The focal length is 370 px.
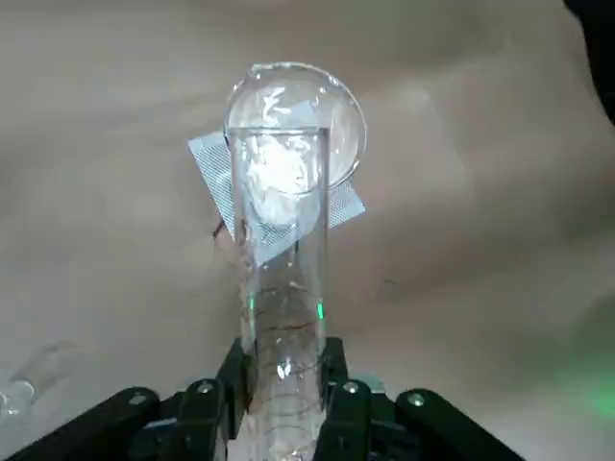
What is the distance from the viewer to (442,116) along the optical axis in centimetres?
55.8

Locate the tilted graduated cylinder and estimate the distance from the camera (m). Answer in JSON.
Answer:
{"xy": [284, 288], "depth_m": 0.137}

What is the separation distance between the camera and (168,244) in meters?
0.446

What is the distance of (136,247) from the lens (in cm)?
43.8

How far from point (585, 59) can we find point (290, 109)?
0.669 m

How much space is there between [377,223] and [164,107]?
31.6 centimetres

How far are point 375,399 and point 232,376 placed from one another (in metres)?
0.045

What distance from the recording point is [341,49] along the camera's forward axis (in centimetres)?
54.8

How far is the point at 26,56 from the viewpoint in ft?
1.502

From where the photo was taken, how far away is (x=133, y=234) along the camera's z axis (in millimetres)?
440

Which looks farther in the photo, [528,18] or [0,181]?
[528,18]

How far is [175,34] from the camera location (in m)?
0.502

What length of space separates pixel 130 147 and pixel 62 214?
111mm

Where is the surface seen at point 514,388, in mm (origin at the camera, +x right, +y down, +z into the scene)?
(275, 205, 495)

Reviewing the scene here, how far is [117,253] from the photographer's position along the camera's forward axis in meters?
0.433

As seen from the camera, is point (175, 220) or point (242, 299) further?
point (175, 220)

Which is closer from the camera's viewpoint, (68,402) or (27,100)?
(68,402)

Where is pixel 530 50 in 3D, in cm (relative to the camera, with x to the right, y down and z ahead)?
(37.2, -31.2, 62.0)
